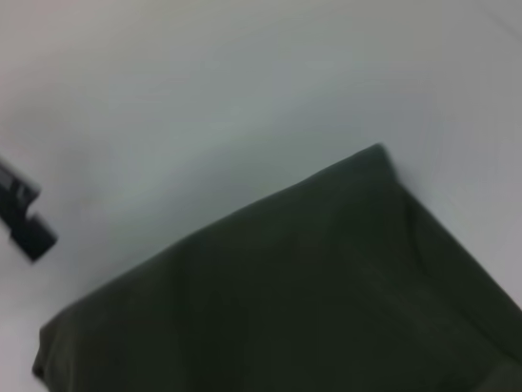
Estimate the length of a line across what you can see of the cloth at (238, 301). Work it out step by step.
Real size ~ 24.6 cm
Edge pixels: (77, 301), (512, 301)
Apparent size = 512 - 77 = 435 px
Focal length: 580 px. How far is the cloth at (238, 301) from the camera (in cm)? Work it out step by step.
Distance from the camera = focal length * real size / apparent size = 580 * 24.6 / 435 = 32.8 cm
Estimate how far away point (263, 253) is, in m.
0.34
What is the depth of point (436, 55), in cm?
42.8
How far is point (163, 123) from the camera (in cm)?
42.6
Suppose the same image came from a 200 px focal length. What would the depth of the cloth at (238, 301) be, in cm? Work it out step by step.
Distance from the camera = focal length * real size / apparent size = 200 * 24.6 / 435 = 11.3 cm
